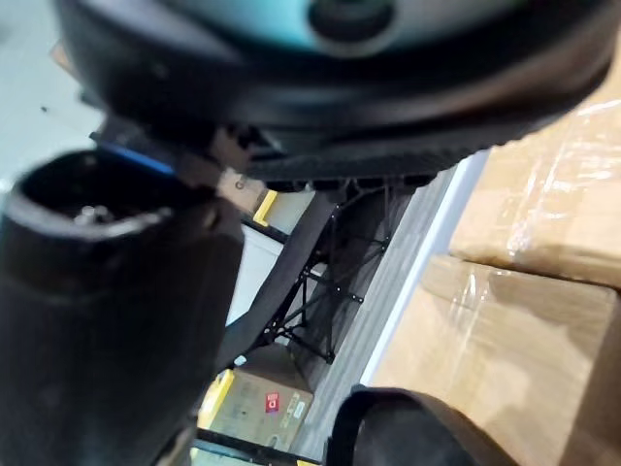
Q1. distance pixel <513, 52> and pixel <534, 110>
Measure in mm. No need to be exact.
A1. around 12 mm

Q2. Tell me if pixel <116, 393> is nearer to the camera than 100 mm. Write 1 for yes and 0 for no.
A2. 1

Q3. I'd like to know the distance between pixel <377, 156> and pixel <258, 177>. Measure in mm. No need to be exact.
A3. around 28 mm

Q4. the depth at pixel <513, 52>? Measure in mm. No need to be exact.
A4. around 43 mm

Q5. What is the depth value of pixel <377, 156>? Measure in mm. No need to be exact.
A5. around 63 mm

